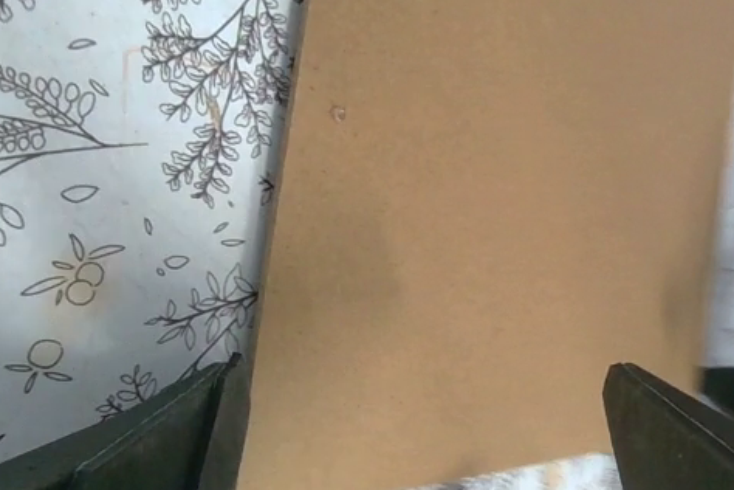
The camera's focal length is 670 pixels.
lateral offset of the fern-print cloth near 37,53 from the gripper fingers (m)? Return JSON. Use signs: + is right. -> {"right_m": -0.068}
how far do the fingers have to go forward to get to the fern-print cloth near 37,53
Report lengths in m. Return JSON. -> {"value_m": 0.025}
